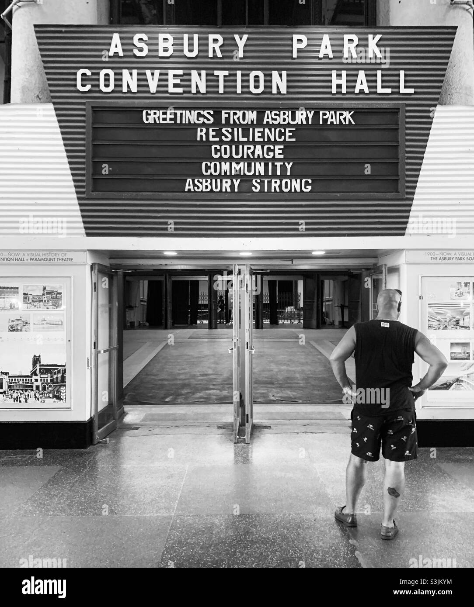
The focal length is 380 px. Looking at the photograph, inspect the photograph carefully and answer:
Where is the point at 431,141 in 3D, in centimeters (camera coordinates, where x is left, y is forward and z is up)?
(-272, 535, 227)

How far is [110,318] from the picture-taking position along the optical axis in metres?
6.33

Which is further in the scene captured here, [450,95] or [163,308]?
[163,308]

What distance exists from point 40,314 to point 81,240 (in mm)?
1182

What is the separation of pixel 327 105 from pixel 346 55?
2.37 ft

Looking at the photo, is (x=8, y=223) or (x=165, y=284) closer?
(x=8, y=223)

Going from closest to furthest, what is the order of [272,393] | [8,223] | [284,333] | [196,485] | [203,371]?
1. [196,485]
2. [8,223]
3. [272,393]
4. [203,371]
5. [284,333]

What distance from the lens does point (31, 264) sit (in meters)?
5.34

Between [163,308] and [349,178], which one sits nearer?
[349,178]

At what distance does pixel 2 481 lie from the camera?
4.34 meters

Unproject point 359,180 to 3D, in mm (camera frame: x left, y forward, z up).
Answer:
(-1725, 5414, 1744)

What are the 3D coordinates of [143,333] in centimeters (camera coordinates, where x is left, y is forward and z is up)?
(454, 1864, -146)

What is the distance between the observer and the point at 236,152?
17.5 ft

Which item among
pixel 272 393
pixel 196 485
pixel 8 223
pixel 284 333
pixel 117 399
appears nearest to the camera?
pixel 196 485

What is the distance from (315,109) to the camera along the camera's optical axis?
5.35 metres

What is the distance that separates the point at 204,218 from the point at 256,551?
401 cm

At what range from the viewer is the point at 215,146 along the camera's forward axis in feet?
17.5

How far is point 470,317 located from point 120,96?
574cm

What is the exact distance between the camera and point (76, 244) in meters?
5.29

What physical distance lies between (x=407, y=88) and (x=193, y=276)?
16216 mm

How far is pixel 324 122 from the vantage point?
17.6ft

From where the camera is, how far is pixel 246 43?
5.31 meters

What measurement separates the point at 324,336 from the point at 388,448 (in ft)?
47.2
